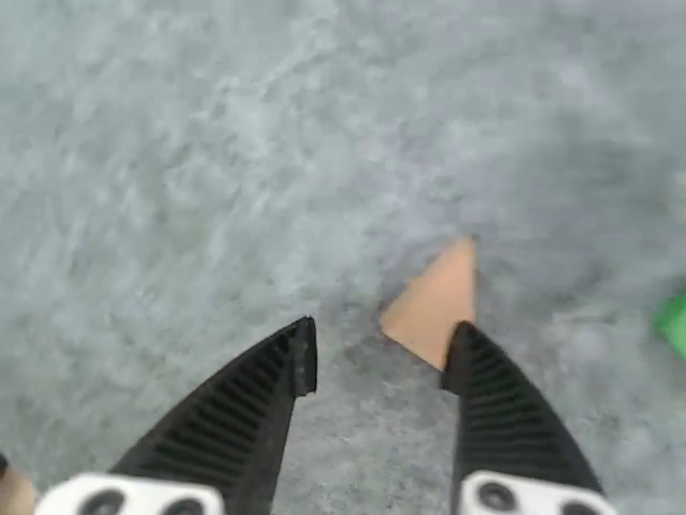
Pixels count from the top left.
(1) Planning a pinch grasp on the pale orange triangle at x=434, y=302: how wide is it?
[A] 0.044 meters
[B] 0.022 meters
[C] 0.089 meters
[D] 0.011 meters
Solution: B
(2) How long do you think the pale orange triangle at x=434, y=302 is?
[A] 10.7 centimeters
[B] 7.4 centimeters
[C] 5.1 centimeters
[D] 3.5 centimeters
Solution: D
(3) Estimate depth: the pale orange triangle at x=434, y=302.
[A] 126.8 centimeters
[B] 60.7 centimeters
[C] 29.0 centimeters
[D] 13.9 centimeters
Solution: D
